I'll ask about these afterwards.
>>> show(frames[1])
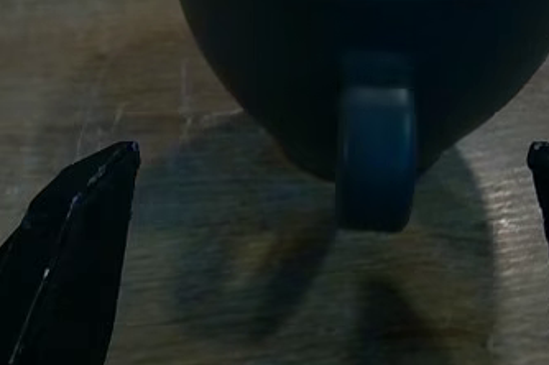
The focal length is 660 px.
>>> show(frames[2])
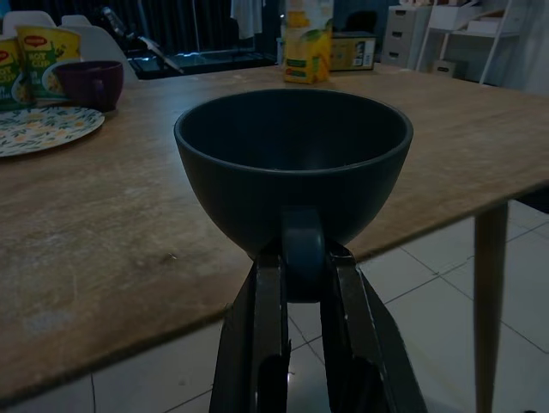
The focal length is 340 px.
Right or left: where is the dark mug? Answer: left
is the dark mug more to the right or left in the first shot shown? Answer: right
